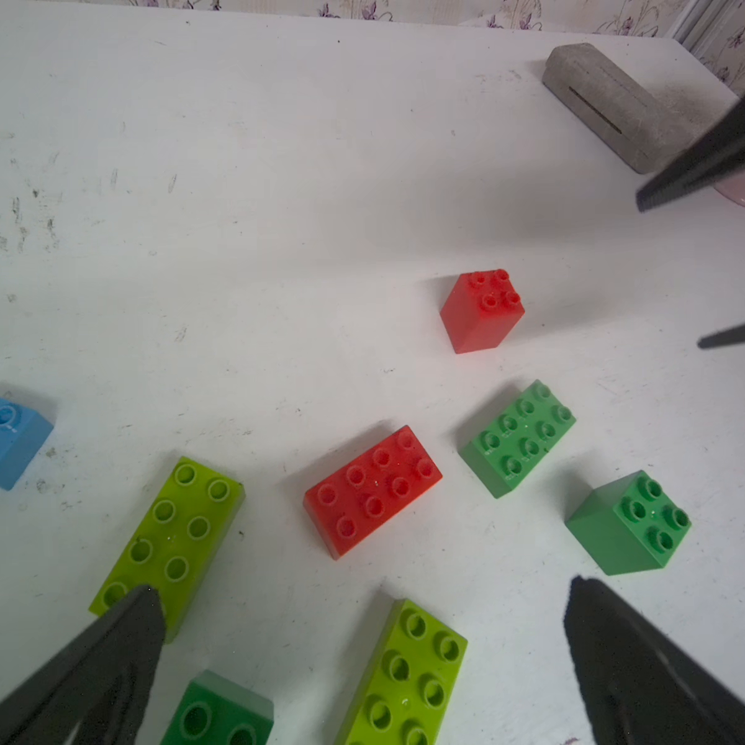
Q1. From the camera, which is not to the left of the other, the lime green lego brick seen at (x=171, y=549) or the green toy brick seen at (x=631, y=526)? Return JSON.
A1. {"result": "the green toy brick"}

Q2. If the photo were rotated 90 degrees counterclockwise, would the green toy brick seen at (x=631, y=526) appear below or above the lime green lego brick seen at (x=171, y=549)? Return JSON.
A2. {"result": "above"}

